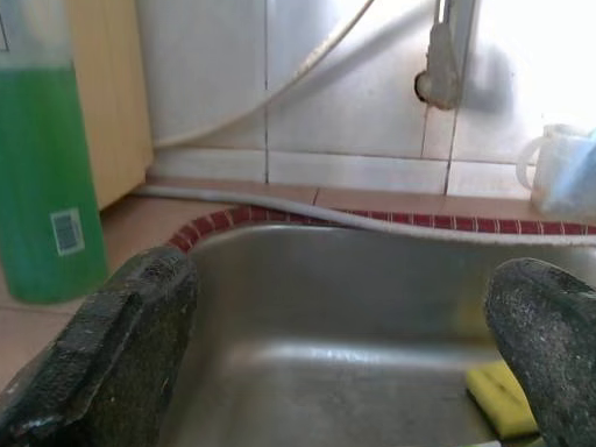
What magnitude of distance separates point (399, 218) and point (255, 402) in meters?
0.214

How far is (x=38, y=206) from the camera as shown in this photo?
267mm

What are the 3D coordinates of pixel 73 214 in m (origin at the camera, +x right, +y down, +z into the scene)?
(-0.132, -0.005, 0.280)

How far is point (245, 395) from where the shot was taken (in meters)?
0.425

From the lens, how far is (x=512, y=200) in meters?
0.473

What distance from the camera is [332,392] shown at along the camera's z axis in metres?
0.436

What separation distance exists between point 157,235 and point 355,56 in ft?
0.823

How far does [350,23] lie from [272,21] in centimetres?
8.6

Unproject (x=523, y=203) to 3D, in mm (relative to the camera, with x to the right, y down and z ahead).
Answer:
(228, -21, 464)

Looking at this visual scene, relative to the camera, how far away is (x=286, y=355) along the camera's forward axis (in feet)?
1.502

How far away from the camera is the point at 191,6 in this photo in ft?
1.503

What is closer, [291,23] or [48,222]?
[48,222]

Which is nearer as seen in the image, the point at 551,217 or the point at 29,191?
the point at 29,191

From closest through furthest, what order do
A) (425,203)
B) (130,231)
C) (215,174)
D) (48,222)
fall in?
1. (48,222)
2. (130,231)
3. (425,203)
4. (215,174)

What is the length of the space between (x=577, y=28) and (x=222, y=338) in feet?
1.405

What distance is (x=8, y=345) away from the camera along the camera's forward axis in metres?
0.254

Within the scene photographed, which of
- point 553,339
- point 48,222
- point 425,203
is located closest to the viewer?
point 553,339

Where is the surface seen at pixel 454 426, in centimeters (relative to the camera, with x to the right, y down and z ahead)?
(13.8, 17.9, 40.1)

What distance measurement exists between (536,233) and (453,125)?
13.3cm

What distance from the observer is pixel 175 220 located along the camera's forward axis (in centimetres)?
41.2

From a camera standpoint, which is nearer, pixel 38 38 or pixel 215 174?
pixel 38 38

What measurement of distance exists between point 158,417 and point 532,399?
0.069 metres

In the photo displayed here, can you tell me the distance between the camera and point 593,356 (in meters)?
0.067
